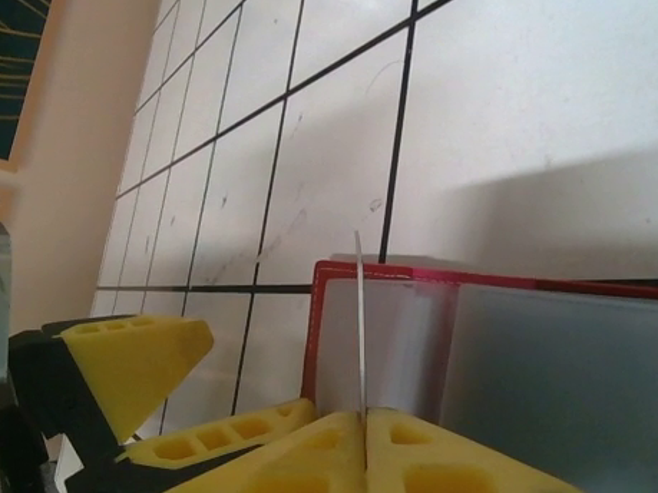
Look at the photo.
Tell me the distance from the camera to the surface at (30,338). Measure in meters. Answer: Approximately 0.237 m.
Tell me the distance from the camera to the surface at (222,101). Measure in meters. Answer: Approximately 0.380 m.
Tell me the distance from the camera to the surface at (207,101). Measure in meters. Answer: Approximately 0.410 m.
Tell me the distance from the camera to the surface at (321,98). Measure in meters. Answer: Approximately 0.255 m.
